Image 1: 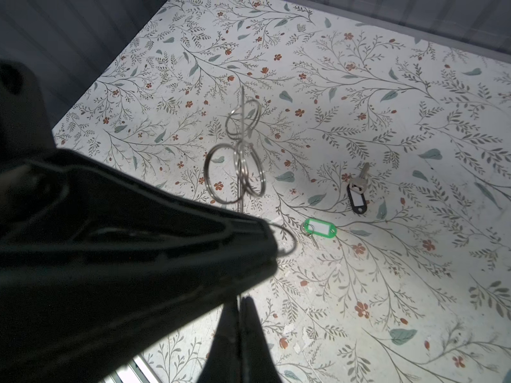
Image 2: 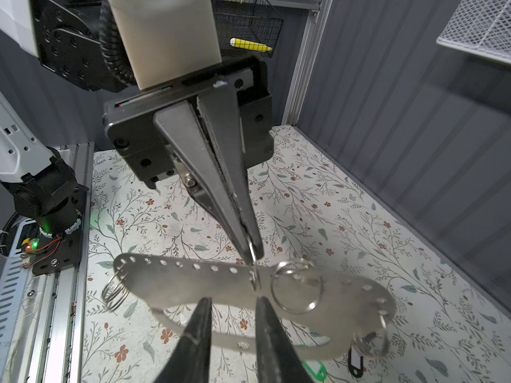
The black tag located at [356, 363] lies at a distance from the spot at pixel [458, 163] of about 17 inches.
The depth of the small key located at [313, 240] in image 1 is 13 inches.
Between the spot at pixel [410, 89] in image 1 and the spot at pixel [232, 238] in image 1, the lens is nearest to the spot at pixel [232, 238] in image 1.
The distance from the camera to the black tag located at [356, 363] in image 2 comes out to 14 inches.
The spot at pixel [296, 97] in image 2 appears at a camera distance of 34 inches.
